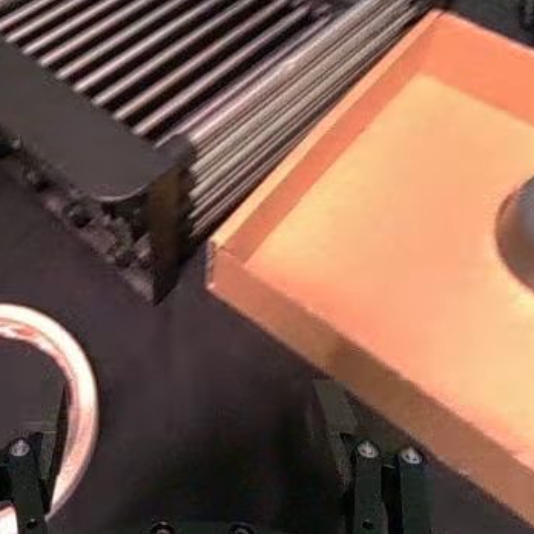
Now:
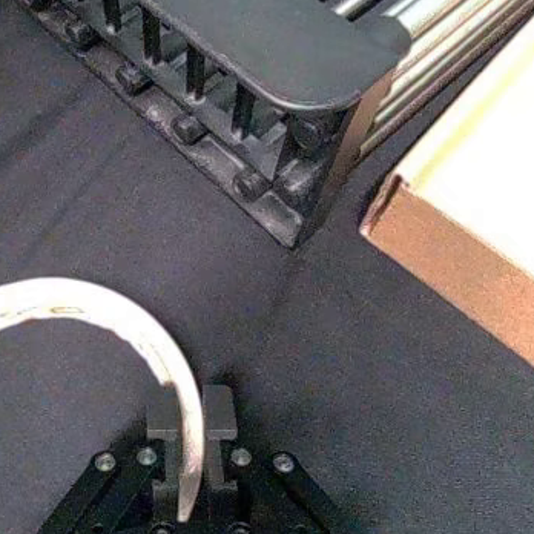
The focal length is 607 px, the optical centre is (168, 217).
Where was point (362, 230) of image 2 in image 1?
[209, 285]
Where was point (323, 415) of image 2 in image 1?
[171, 424]
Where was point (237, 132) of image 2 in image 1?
[106, 216]
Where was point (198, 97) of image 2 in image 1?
[79, 191]
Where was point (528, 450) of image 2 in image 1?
hidden
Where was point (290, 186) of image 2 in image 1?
[140, 254]
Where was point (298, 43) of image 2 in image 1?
[110, 157]
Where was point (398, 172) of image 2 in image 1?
[213, 239]
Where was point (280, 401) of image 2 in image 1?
[139, 416]
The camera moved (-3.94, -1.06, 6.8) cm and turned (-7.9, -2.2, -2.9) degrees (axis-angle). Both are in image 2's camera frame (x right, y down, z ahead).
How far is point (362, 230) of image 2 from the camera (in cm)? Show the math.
In image 1: (209, 285)
Lens distortion: small
With the camera's turn undone = (209, 285) rotated by (7.9, 2.2, 2.9) degrees = (231, 204)
Parallax in x = 231 - 362 = -131 px
Pixels from centre = 231 - 168 = 63 px
Depth = (focal length * move right - pixels from centre * move ahead) / parallax = (607 * (-3.94) - 63 * 6.8) / (-131) = (-2391.58 - 428.4) / (-131) = -2819.98 / (-131) = 21.5 cm
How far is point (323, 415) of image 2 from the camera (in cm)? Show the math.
In image 1: (171, 424)
Lens distortion: small
With the camera's turn undone = (171, 424) rotated by (7.9, 2.2, 2.9) degrees = (186, 335)
Parallax in x = 186 - 323 = -137 px
Pixels from centre = 186 - 168 = 18 px
Depth = (focal length * move right - pixels from centre * move ahead) / parallax = (607 * (-3.94) - 18 * 6.8) / (-137) = (-2391.58 - 122.4) / (-137) = -2513.98 / (-137) = 18.4 cm
